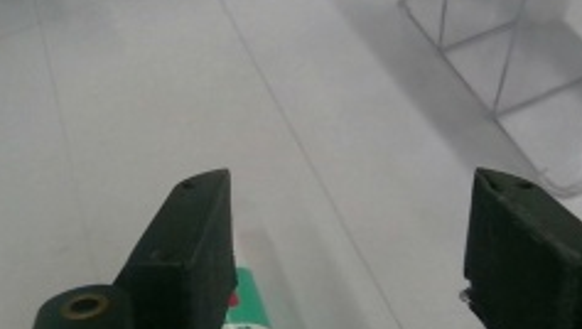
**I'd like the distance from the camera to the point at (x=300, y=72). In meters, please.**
0.242 m

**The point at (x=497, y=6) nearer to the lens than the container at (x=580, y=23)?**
no

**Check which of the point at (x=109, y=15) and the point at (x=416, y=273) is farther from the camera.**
the point at (x=109, y=15)

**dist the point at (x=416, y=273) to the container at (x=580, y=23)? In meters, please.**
0.092 m

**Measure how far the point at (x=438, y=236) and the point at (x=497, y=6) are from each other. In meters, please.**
0.081 m

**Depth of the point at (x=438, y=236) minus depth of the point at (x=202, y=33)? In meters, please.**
-0.079 m

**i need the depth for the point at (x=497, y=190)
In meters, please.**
0.090 m

